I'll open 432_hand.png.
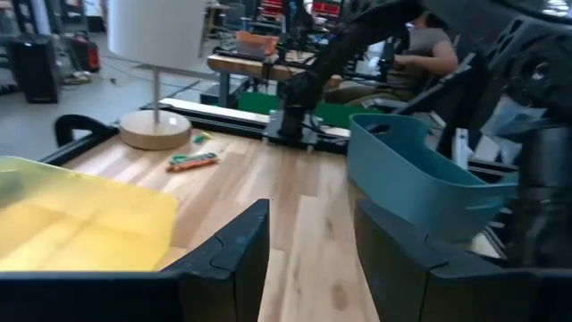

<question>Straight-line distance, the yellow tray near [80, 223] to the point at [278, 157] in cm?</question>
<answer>Approx. 37.4 centimeters.</answer>
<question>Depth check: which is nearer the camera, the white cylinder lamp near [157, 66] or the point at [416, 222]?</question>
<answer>The point at [416, 222].</answer>
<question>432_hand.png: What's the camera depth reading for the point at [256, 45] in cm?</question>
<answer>Approx. 198.2 centimeters.</answer>
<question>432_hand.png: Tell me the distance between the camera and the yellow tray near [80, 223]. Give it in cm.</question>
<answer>Approx. 37.9 centimeters.</answer>
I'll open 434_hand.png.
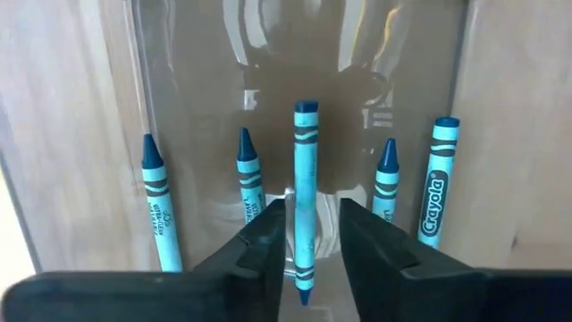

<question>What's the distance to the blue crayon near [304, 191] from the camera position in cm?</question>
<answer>Approx. 10.9 centimeters.</answer>
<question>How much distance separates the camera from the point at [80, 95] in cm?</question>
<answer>Approx. 11.0 centimeters.</answer>
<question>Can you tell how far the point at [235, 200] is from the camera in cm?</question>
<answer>Approx. 12.4 centimeters.</answer>
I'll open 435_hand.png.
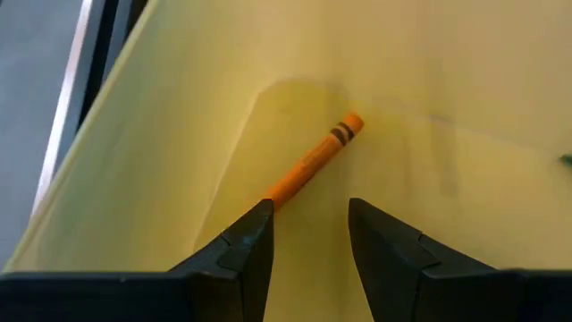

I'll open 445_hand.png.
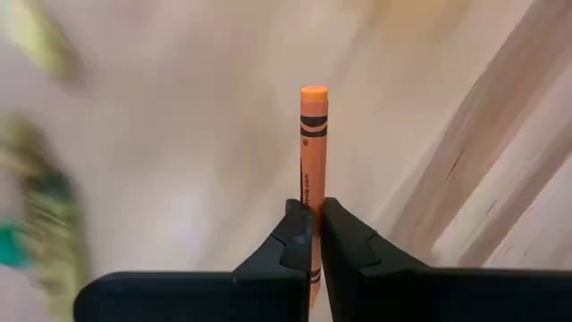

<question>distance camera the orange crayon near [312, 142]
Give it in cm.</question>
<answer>Approx. 9.1 centimeters.</answer>
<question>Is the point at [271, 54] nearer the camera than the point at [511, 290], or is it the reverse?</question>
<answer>The point at [511, 290].</answer>
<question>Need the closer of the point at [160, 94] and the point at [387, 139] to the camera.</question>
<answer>The point at [160, 94].</answer>
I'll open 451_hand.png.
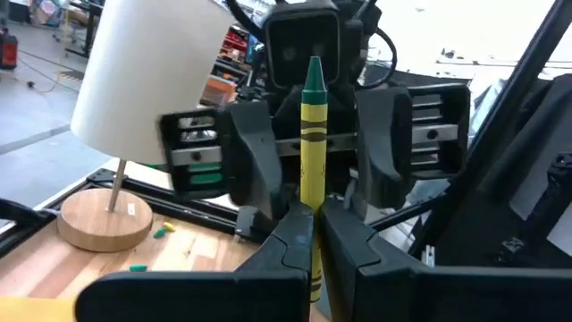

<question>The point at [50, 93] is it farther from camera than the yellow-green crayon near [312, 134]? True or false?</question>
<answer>True.</answer>
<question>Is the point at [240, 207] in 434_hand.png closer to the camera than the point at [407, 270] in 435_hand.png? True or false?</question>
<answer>False.</answer>
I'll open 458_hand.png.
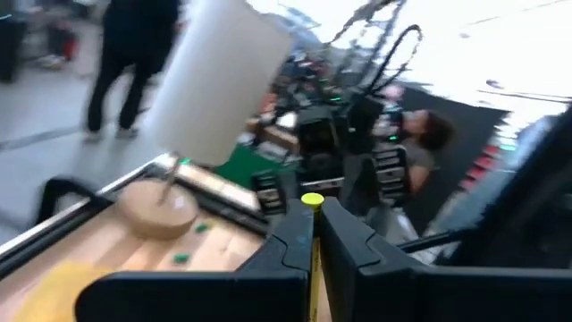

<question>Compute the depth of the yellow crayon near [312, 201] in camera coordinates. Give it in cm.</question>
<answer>Approx. 10.2 centimeters.</answer>
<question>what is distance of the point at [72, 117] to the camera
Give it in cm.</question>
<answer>Approx. 256.4 centimeters.</answer>
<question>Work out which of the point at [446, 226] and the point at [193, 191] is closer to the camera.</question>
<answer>The point at [193, 191].</answer>
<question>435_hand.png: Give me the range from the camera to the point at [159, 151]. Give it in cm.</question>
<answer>Approx. 12.1 centimeters.</answer>
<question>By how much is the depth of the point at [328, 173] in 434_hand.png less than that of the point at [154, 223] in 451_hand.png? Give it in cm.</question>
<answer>44.8 centimeters.</answer>
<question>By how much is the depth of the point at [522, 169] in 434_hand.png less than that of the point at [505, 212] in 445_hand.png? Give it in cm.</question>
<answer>4.7 centimeters.</answer>
